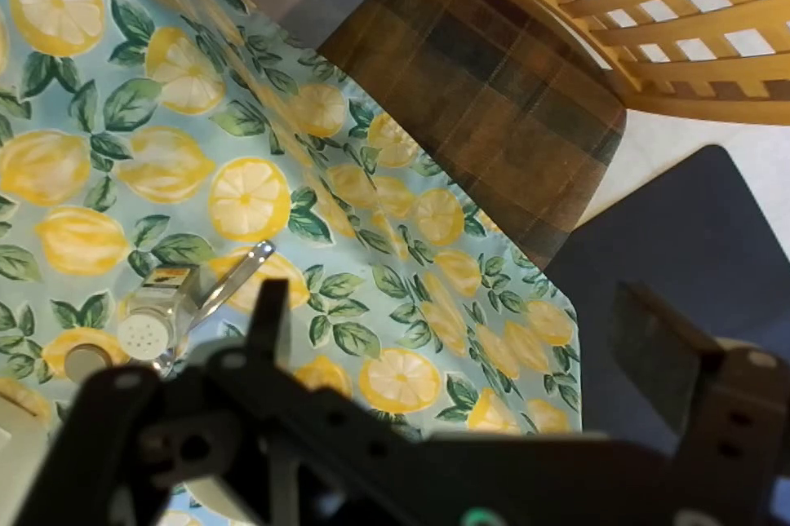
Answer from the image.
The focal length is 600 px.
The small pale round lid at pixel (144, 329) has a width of 1.5 inches.
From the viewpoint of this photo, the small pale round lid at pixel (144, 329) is 18.0 inches away.
